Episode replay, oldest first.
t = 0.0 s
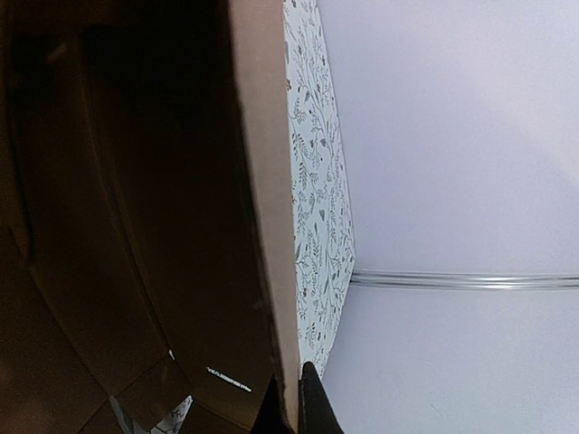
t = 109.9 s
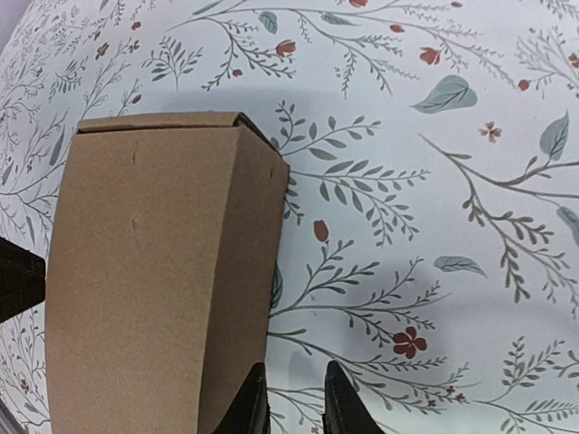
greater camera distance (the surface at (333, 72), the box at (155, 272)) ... surface at (333, 72)
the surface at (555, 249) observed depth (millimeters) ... 104
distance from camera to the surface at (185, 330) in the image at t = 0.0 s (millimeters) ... 141
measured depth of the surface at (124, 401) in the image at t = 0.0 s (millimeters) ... 131
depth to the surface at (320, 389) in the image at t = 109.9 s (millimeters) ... 123
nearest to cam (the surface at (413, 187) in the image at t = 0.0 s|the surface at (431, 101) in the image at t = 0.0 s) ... surface at (431, 101) in the image at t = 0.0 s
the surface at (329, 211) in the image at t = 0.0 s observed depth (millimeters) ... 535
